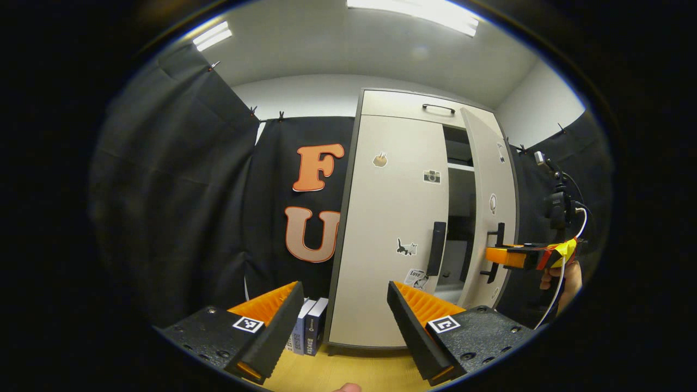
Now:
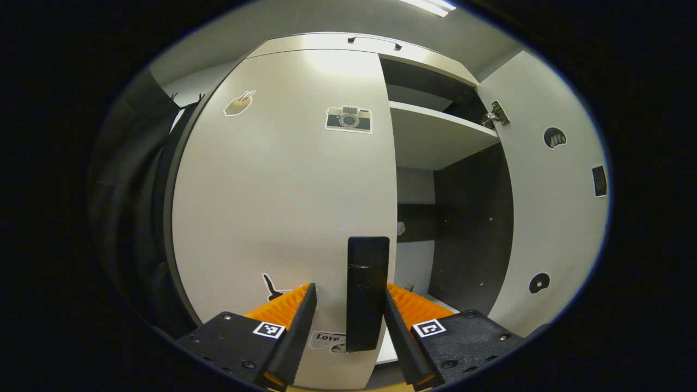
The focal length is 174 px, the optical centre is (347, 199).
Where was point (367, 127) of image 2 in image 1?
[439, 181]
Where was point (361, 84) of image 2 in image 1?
[436, 151]
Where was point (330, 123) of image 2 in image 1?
[425, 179]
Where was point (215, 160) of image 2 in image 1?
[376, 189]
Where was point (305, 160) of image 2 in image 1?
[417, 194]
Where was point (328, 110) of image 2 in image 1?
[423, 172]
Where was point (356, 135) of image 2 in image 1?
[435, 186]
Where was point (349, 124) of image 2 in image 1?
[432, 179]
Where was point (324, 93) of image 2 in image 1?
[420, 161]
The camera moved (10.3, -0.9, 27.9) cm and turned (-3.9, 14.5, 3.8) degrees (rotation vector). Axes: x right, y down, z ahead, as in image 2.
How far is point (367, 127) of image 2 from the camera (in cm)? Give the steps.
Match in image 1: (439, 181)
Lens distortion: too large to triangulate
Depth ~ 16.8 cm
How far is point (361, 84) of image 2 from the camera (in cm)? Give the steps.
Match in image 1: (436, 151)
Lens distortion: too large to triangulate
Depth ~ 18.0 cm
